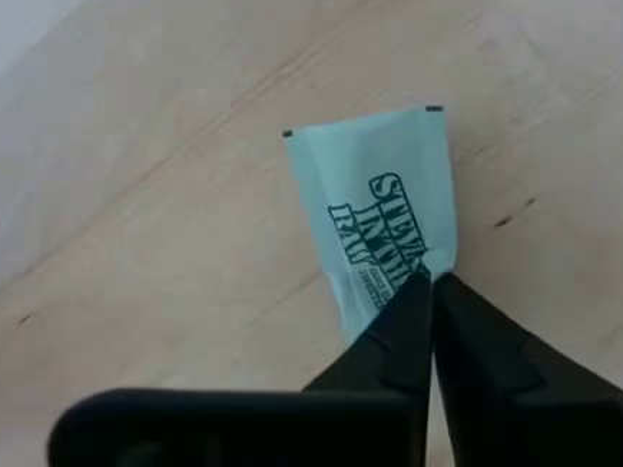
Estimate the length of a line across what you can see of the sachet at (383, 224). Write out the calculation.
Physical size ≈ 3.0 cm
Edge pixels: (314, 237), (454, 212)
Apparent size = sqrt((454 - 314)^2 + (237 - 212)^2) = 142 px
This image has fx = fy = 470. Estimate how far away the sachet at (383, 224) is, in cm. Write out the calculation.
Depth = focal length * physical size / apparent size = 470 * 3.0 / 142 = 9.9 cm
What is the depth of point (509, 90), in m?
0.095
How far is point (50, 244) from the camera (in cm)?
11.5
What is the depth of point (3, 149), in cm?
11.5
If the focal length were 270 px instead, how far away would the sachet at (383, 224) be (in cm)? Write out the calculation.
Depth = focal length * physical size / apparent size = 270 * 3.0 / 142 = 5.7 cm
